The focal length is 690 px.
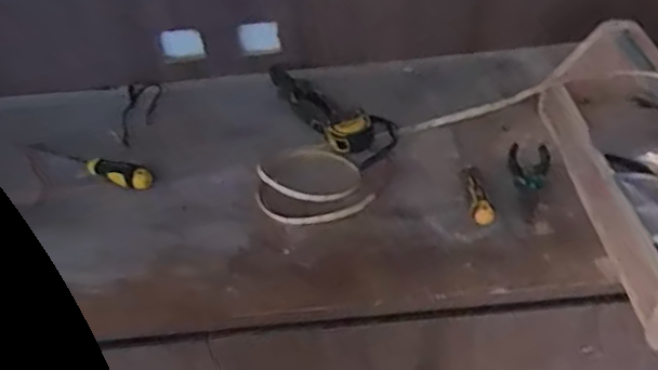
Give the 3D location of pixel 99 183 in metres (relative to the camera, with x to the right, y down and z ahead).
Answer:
(-0.336, -0.002, 1.014)

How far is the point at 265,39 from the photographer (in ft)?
3.88

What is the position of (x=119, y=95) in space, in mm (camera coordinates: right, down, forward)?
(-360, -154, 1193)

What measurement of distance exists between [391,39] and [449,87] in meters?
0.14

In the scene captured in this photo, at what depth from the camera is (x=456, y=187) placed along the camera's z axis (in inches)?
37.53

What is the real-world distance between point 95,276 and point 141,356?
11.9cm

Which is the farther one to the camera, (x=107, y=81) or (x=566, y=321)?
(x=107, y=81)

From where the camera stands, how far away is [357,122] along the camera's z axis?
1028 mm

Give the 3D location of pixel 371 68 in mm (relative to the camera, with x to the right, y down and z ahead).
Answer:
(74, -202, 1207)

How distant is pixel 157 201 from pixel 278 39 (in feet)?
1.25

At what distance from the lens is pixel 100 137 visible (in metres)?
1.08

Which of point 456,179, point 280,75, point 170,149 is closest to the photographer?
point 456,179

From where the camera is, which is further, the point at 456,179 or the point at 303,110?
the point at 303,110

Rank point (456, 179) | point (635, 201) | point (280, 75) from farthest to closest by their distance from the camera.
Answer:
1. point (280, 75)
2. point (456, 179)
3. point (635, 201)

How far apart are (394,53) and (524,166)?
36.7cm

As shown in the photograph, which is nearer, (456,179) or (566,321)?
(566,321)

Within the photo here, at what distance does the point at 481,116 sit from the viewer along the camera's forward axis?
1.04 metres

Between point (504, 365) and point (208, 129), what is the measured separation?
57.1cm

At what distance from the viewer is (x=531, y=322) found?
85.6 cm

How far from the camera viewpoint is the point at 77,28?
3.825ft

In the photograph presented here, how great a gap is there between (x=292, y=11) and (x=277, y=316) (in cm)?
55.0

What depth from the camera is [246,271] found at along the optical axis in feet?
2.89

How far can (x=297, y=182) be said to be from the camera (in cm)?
96.5
